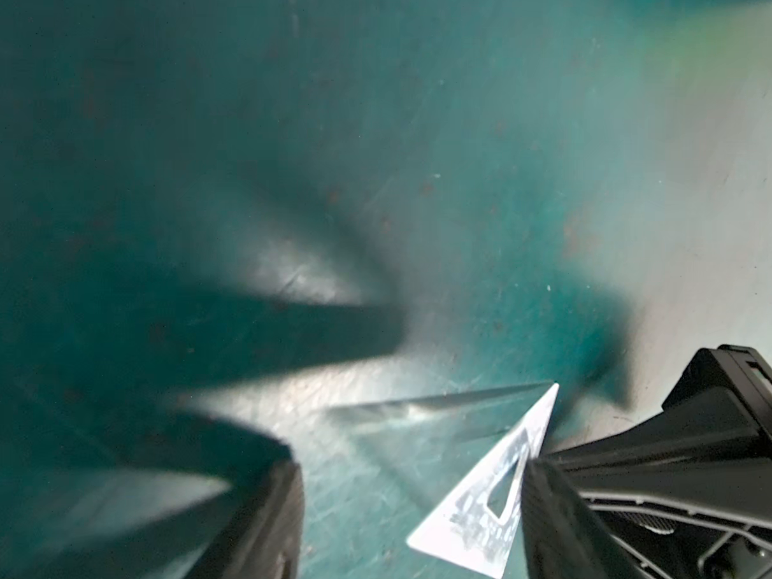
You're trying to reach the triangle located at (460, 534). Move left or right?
right
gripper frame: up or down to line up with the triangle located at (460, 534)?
down
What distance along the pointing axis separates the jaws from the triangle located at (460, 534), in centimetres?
3 cm
